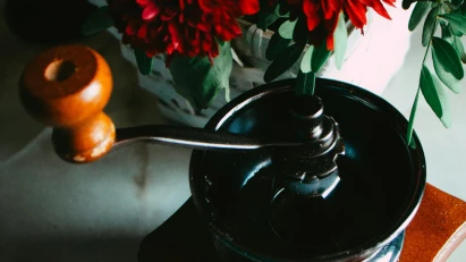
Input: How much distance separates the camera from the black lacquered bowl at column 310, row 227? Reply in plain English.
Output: The range from the camera to the black lacquered bowl at column 310, row 227 is 57.8 centimetres.
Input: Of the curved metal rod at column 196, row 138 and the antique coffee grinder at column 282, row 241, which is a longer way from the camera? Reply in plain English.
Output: Of the pair the curved metal rod at column 196, row 138 and the antique coffee grinder at column 282, row 241, the one farther out is the antique coffee grinder.
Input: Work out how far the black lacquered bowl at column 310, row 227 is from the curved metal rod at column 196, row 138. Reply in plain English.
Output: The straight-line distance between the black lacquered bowl at column 310, row 227 and the curved metal rod at column 196, row 138 is 13.0 centimetres.
